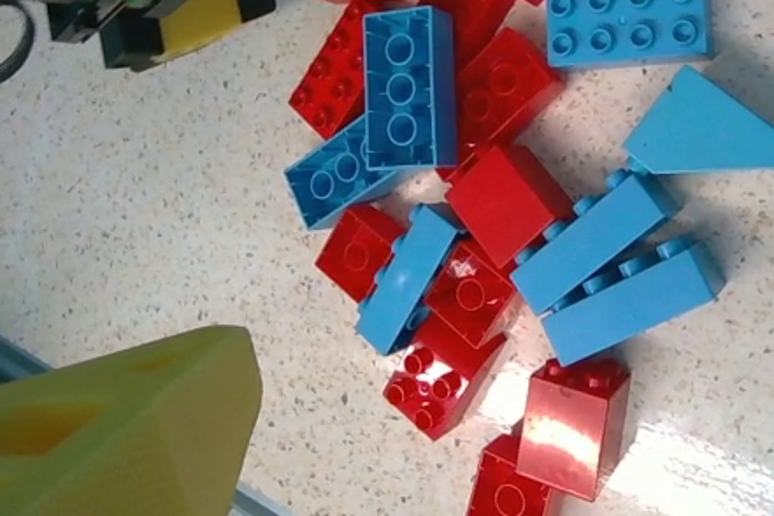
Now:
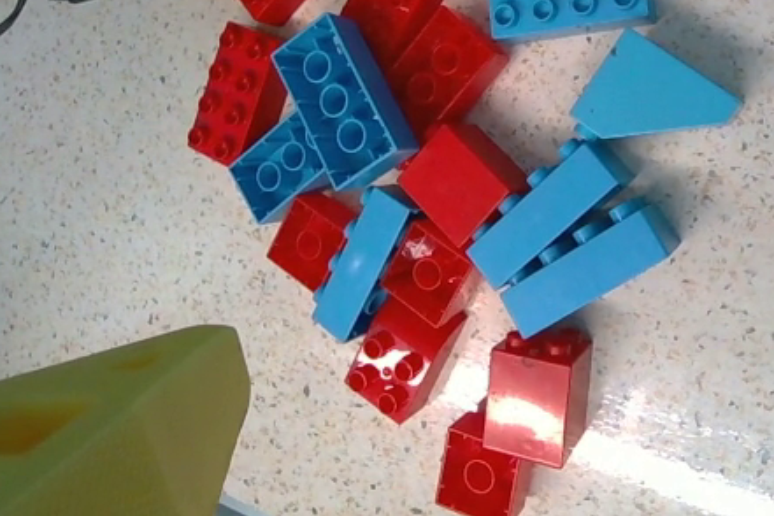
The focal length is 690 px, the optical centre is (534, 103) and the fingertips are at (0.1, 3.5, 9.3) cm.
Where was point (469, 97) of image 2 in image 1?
[522, 120]
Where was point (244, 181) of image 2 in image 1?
[298, 186]
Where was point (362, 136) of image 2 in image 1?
[412, 132]
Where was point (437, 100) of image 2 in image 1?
[491, 119]
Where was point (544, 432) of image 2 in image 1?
[578, 463]
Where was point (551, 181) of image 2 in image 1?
[598, 210]
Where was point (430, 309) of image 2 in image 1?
[471, 330]
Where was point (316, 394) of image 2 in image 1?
[354, 402]
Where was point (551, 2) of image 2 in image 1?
[610, 34]
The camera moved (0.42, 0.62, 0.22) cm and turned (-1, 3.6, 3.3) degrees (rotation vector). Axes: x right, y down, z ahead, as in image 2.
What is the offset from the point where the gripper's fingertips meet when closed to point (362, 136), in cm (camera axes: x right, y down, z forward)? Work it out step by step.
Same point in image 1: (412, 132)
Lens distortion: small
Corrected for the turn = (412, 132) rotated by (1, -3.6, -3.3) degrees = (368, 129)
Disparity in y = 129 - 136 = -7 px, too small to triangulate
Estimated depth ~ 27.3 cm
Right of the camera = (x - centre x) * depth / focal length = (362 - 534) * 27.3 / 690 = -6.8 cm
Down from the camera = (y - centre y) * depth / focal length = (136 - 103) * 27.3 / 690 = 1.3 cm
From the fingertips = (right, down, depth) - fingertips = (-6.8, 1.3, 27.3) - (0.1, 3.5, 9.3) = (-6.9, -2.2, 18.0) cm
Would closing now pinch that exact spot? no
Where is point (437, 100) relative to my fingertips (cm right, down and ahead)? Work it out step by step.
Same point in image 1: (491, 119)
Lens distortion: small
Corrected for the turn = (491, 119) rotated by (1, -3.6, -3.3) degrees = (448, 111)
Disparity in x = 448 - 437 = 11 px
Pixels from centre = 448 - 534 = -86 px
Depth = (focal length * move right - pixels from centre * move ahead) / disparity = (690 * 0.42 - (-86) * 0.22) / 11 = (289.8 - (-18.92)) / 11 = 308.72 / 11 = 28.1 cm
Right of the camera = (x - centre x) * depth / focal length = (437 - 534) * 28.1 / 690 = -4.0 cm
Down from the camera = (y - centre y) * depth / focal length = (100 - 103) * 28.1 / 690 = -0.1 cm
From the fingertips = (right, down, depth) - fingertips = (-4.0, -0.1, 28.1) - (0.1, 3.5, 9.3) = (-4.1, -3.6, 18.8) cm
Would closing now pinch that exact spot? no
